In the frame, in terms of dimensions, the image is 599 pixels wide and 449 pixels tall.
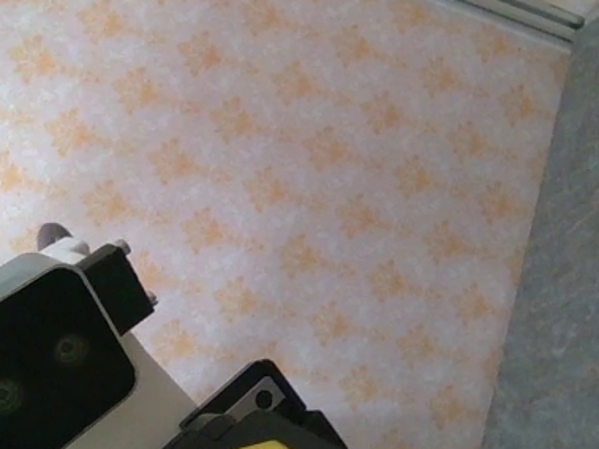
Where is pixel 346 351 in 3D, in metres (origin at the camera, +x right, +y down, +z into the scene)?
(0.061, 0.166, 0.792)

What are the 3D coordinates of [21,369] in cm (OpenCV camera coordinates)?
(-6.9, 3.6, 15.0)

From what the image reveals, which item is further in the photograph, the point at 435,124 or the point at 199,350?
the point at 435,124

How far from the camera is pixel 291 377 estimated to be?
2.544 ft

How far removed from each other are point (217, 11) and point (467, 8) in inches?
13.30

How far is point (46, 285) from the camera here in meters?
0.15

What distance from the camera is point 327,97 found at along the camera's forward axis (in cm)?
81.6

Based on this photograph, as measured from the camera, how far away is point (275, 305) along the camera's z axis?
0.78 m

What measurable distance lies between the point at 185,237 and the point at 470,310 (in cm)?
39.0

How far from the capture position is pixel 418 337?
0.81 metres

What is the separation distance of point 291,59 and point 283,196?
17.8cm

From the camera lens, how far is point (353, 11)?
0.83 m

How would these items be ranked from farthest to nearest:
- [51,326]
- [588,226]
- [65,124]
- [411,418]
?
1. [411,418]
2. [65,124]
3. [588,226]
4. [51,326]

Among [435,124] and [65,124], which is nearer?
[65,124]

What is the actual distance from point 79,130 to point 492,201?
0.54m

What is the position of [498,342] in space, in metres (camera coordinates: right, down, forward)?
(0.272, 0.161, 0.832)

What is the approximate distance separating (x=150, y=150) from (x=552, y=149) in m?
0.51

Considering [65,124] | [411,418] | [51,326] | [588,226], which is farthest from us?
[411,418]

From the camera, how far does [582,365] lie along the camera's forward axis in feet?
2.05

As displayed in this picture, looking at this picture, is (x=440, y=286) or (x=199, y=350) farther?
(x=440, y=286)

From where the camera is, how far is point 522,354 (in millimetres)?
736

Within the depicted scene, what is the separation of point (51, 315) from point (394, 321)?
0.69 meters

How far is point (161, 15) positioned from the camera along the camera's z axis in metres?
0.78
